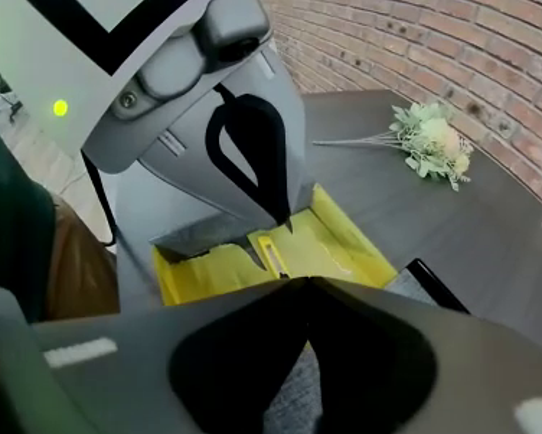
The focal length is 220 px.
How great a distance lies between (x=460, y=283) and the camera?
230mm

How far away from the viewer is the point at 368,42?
623 mm

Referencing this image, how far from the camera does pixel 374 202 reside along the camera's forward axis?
0.317 metres

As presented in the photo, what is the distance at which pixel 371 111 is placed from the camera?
504 mm

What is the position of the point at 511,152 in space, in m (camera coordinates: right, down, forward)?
(0.631, -0.143, 0.349)

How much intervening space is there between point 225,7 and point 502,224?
516mm

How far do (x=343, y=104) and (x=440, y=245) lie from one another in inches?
17.38

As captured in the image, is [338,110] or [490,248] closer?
[490,248]

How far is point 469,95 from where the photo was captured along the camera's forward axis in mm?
394

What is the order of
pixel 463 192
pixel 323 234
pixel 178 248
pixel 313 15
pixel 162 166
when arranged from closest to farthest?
pixel 162 166 → pixel 178 248 → pixel 323 234 → pixel 463 192 → pixel 313 15

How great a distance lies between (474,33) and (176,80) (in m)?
0.743

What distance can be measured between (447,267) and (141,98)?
362 mm

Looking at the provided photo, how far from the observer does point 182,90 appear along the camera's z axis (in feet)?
0.262

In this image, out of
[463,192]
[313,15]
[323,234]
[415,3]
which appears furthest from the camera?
[313,15]

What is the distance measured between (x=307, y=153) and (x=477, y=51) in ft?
1.887

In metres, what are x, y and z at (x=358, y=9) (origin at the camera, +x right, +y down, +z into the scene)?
(0.321, -0.830, 0.584)

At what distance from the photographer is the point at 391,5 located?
459mm

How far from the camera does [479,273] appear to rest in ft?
0.767

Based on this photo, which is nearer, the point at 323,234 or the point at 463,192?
the point at 323,234

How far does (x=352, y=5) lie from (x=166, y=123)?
3.384 ft

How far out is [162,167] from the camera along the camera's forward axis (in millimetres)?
103

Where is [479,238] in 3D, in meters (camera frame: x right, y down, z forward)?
(0.338, 0.053, 0.267)
